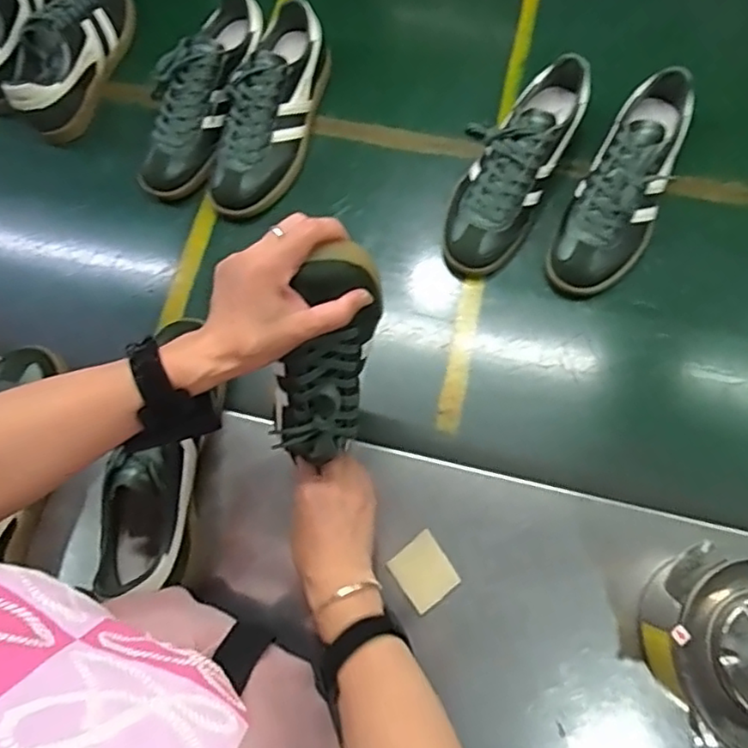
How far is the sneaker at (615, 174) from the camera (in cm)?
71.9
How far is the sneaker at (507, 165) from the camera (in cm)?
73.8
